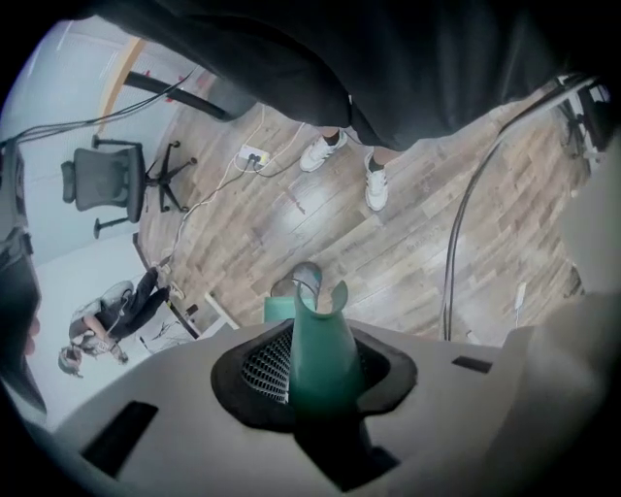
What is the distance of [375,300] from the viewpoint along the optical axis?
0.846m

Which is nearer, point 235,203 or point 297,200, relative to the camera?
point 297,200

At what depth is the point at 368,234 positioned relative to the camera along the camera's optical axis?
0.749m

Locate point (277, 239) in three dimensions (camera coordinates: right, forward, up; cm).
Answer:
(-21.1, 88.5, 6.0)

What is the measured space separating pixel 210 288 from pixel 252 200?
0.991 m

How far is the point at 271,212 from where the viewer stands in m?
0.844

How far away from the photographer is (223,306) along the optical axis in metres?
1.241

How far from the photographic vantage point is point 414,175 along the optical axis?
0.607m

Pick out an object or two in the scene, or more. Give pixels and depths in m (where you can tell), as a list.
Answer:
- can [306,275]: 0.752 m
- handle [320,359]

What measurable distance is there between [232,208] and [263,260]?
16.41 inches

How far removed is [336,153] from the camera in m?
0.674

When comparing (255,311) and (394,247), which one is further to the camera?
(255,311)

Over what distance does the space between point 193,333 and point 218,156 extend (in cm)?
235.5

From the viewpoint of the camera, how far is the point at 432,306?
76.4cm

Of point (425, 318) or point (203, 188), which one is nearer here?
point (425, 318)

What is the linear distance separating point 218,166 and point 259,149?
1.144 feet

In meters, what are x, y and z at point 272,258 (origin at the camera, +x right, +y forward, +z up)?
(-0.255, 0.933, -0.063)

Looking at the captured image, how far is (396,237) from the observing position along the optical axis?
2.348 feet
